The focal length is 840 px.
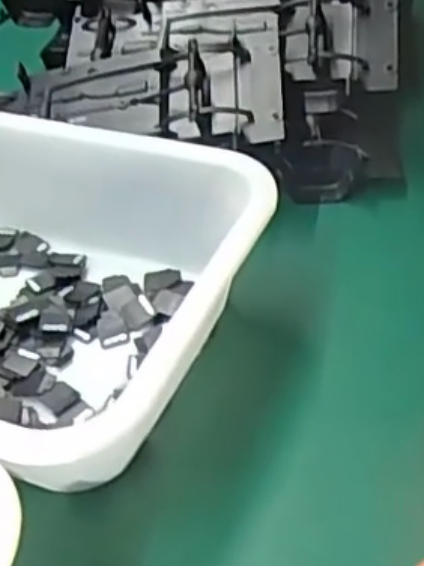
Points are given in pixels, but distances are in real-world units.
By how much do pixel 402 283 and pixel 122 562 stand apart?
0.619 feet

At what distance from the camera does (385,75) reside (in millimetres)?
457

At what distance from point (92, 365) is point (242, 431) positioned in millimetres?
80

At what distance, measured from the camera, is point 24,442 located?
277mm

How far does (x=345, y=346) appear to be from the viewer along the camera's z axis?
0.383m

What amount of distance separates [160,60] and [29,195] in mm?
106

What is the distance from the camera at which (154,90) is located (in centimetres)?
46.1

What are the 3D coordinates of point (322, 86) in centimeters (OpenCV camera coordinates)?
(6.2, -11.2, 47.2)

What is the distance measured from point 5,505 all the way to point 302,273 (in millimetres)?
206

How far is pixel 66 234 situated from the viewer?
1.473 feet

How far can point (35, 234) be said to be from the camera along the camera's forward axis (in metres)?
0.457

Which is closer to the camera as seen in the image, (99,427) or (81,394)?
(99,427)

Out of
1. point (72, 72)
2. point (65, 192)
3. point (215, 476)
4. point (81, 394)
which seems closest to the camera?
point (215, 476)

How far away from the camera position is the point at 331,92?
1.553 feet

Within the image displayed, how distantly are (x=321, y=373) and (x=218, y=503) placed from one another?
8.0cm

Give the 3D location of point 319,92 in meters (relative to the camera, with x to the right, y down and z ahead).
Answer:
(0.061, -0.109, 0.475)

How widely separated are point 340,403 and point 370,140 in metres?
0.177

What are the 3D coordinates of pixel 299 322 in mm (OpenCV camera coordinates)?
(41, 18, 394)

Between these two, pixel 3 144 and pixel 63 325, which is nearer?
pixel 63 325

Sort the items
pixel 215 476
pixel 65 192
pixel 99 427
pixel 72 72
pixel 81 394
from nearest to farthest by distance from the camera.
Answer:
1. pixel 99 427
2. pixel 215 476
3. pixel 81 394
4. pixel 65 192
5. pixel 72 72

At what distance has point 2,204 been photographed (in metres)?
0.459

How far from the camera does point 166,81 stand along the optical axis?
0.464m
